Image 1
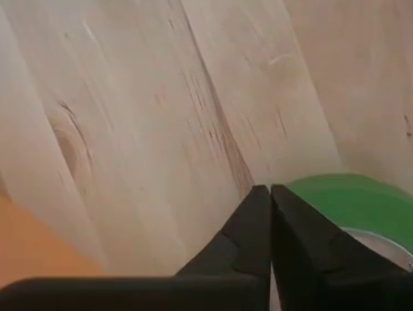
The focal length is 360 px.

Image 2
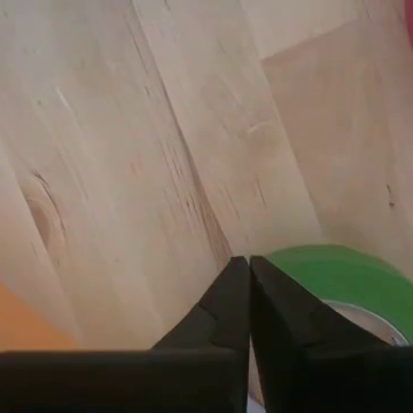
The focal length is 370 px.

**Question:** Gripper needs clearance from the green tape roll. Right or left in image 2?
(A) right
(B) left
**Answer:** (B) left

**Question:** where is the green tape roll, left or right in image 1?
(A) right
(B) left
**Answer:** (A) right

